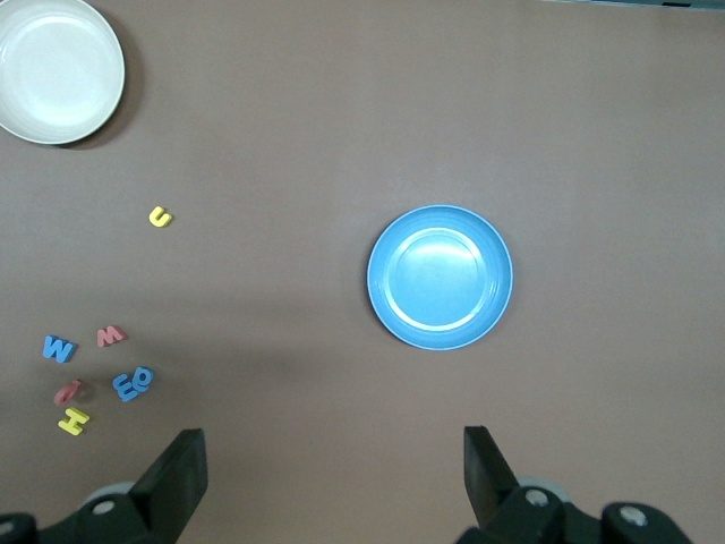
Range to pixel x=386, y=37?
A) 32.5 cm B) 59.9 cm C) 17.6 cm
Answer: B)
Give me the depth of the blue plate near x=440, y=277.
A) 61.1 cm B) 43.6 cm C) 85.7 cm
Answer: A)
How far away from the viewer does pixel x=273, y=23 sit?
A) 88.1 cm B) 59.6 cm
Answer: B)
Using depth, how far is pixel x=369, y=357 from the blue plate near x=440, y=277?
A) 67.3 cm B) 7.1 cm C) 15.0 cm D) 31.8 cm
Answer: C)
